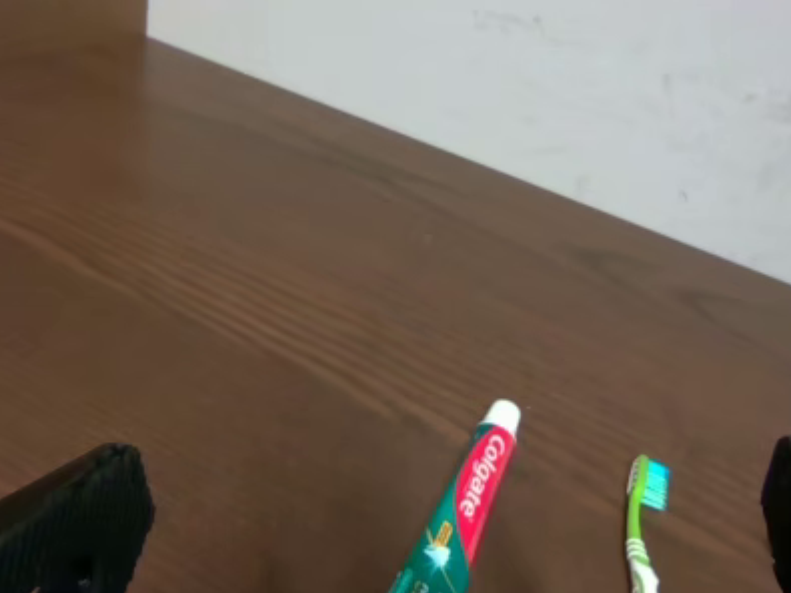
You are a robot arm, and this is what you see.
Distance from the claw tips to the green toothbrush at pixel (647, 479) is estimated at 272 millimeters.
